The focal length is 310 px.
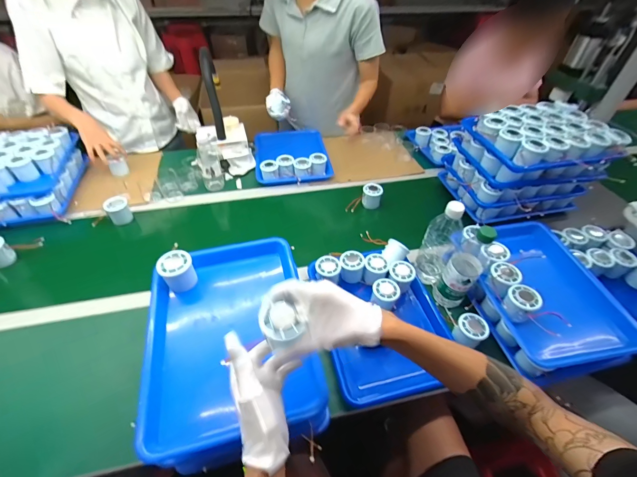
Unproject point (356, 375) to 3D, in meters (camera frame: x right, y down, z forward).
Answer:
(0.074, 0.266, 0.607)

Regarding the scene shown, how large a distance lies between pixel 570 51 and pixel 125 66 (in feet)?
5.04

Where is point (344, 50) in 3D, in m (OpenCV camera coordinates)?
(0.083, -0.601, 0.999)

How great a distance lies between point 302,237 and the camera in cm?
131.9

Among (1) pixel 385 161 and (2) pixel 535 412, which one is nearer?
(2) pixel 535 412

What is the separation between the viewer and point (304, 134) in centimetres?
123.4

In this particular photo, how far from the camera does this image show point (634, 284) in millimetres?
747

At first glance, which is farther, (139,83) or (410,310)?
(139,83)

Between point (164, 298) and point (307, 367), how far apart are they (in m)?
0.29

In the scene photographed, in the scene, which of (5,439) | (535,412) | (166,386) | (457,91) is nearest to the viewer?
(535,412)

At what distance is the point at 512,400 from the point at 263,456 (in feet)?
0.94

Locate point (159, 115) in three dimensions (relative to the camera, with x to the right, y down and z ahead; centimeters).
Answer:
(-61.0, -47.3, 120.1)

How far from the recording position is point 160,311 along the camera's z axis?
0.53 meters

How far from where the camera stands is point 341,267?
2.337ft

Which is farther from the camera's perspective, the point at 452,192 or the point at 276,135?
the point at 276,135

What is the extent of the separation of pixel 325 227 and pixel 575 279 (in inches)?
31.78

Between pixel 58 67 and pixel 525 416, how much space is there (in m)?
1.44

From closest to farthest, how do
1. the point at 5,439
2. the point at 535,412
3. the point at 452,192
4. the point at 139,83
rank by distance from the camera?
the point at 535,412, the point at 5,439, the point at 452,192, the point at 139,83

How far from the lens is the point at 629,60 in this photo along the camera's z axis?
3.175 feet

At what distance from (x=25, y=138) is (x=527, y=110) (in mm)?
1464

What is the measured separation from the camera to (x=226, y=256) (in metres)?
0.62

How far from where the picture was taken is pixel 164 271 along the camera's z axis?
54.0cm

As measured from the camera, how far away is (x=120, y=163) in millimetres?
998
